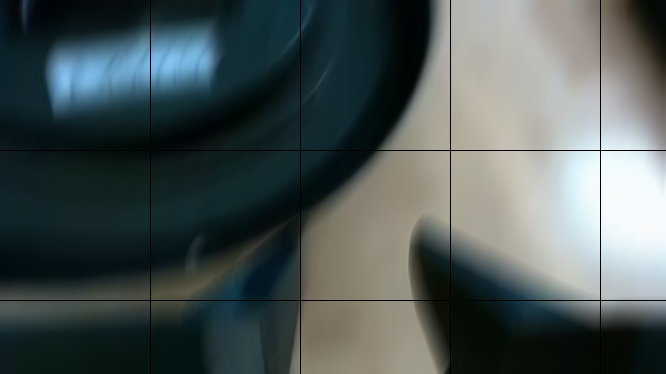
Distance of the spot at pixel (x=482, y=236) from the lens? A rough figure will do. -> 6 in
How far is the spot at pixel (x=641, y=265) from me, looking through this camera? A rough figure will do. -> 6 in
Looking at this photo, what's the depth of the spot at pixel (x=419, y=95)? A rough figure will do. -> 6 in
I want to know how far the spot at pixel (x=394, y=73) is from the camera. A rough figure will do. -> 6 in
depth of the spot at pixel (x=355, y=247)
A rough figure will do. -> 5 in
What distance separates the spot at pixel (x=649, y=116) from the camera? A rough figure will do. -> 7 in
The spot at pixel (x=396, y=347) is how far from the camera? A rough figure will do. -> 5 in
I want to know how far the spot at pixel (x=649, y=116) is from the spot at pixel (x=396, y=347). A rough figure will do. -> 7 in
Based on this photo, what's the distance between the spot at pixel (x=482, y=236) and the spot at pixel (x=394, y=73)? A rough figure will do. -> 3 in
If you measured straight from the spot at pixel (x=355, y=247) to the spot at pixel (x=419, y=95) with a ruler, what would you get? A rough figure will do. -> 3 in
